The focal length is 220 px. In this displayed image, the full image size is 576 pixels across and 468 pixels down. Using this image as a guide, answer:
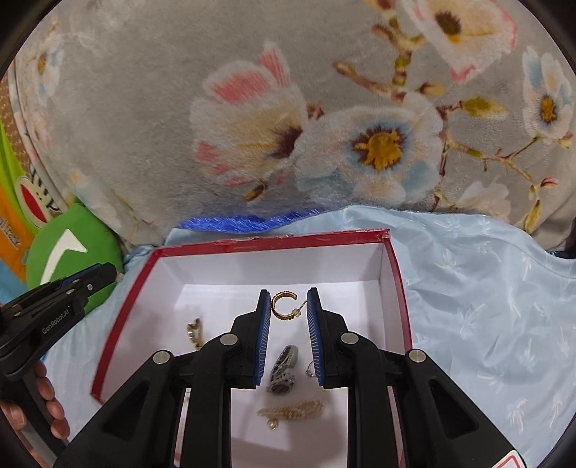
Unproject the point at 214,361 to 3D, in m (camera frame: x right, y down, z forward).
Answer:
(-0.026, 0.041, 0.066)

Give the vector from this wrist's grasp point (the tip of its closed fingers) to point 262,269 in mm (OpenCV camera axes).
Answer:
(-36, -2, 156)

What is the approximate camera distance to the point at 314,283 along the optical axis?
0.292 m

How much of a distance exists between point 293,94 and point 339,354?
248mm

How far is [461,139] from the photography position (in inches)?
8.11

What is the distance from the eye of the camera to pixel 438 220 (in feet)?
0.980

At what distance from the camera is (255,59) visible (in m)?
0.177

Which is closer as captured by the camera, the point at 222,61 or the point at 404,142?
the point at 222,61

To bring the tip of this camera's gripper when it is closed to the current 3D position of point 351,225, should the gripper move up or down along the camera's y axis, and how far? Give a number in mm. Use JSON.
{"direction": "up", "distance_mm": 60}

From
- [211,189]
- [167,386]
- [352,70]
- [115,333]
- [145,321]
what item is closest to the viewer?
[167,386]

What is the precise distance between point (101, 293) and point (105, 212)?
19.5cm

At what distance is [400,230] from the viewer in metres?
0.278

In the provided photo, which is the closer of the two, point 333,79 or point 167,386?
point 167,386

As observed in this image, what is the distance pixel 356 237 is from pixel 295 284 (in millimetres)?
115

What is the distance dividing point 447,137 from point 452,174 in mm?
67

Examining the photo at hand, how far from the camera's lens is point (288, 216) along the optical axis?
376 millimetres

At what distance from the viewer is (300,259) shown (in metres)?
0.260

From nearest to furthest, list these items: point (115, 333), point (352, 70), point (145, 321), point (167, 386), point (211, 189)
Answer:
point (167, 386) < point (352, 70) < point (115, 333) < point (145, 321) < point (211, 189)

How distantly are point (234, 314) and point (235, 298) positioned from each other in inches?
1.06

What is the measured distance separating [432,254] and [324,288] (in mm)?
151

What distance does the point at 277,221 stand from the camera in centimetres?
37.9

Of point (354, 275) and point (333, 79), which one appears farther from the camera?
point (354, 275)

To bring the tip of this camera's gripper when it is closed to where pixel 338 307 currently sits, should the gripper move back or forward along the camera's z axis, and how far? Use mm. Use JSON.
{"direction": "forward", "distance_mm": 134}

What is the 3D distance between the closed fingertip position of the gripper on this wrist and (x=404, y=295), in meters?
0.096

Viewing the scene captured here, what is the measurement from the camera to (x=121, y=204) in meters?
0.373

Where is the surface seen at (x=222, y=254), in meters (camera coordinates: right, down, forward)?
(-0.085, 0.016, 0.276)

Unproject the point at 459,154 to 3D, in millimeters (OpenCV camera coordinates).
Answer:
(236, -121, 224)
